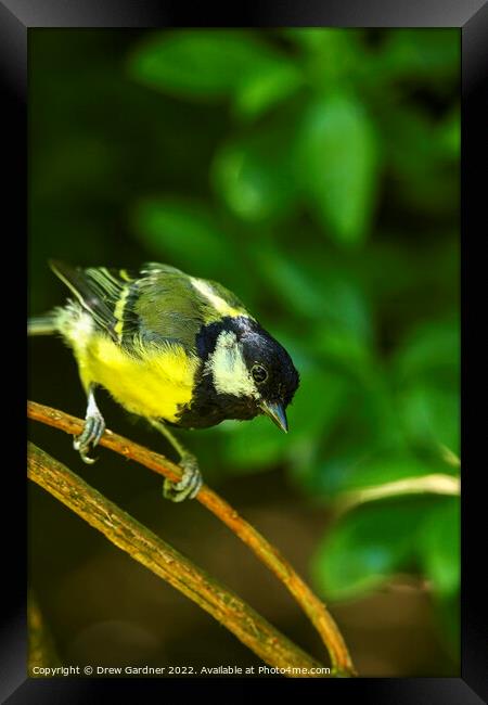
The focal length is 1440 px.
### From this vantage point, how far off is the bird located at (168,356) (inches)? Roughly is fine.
20 inches.

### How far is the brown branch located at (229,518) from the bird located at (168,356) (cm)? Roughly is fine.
6 centimeters.

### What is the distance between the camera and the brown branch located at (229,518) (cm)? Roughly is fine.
48 centimeters.

